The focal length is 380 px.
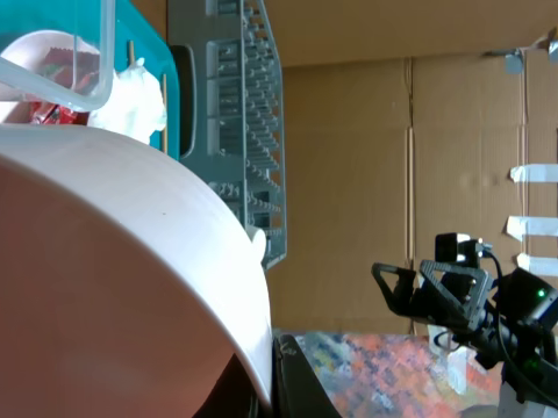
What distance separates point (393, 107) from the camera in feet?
3.55

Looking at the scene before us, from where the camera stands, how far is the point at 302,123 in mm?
1111

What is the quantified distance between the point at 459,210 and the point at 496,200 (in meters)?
0.10

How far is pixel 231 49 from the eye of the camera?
0.49 metres

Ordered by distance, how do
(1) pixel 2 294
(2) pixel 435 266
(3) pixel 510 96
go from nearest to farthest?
1. (1) pixel 2 294
2. (2) pixel 435 266
3. (3) pixel 510 96

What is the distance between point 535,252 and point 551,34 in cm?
59.9

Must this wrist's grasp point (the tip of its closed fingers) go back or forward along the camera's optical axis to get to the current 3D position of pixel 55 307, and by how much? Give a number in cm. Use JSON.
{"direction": "forward", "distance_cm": 3.2}

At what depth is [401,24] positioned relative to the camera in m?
0.87

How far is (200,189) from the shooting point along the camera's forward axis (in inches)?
3.65

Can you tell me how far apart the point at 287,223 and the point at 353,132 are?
0.33m

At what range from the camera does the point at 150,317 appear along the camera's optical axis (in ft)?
0.42

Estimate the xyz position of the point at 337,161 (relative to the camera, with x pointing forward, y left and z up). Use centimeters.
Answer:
(110.0, -17.0, 13.6)

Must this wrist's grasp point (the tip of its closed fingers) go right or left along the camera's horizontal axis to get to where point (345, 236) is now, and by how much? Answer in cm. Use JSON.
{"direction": "right", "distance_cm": 19.6}

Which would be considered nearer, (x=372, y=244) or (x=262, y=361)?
(x=262, y=361)

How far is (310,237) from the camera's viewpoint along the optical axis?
1110 mm

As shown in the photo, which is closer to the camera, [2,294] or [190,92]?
[2,294]

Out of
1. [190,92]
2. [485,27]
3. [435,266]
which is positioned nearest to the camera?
[435,266]

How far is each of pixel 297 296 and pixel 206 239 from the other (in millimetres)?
1073

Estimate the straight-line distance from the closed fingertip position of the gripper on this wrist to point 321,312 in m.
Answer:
1.05

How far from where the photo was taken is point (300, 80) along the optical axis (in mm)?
1116

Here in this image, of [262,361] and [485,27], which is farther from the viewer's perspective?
[485,27]

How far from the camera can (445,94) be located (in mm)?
1066

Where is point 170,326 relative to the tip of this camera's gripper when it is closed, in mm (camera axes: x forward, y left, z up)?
(33, 34, -6)

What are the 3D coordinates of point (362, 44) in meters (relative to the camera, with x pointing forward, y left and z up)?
(0.964, -0.211, 0.418)

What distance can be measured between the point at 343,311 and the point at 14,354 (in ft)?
3.43

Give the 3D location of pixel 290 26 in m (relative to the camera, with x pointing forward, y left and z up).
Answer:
(0.855, -0.025, 0.415)
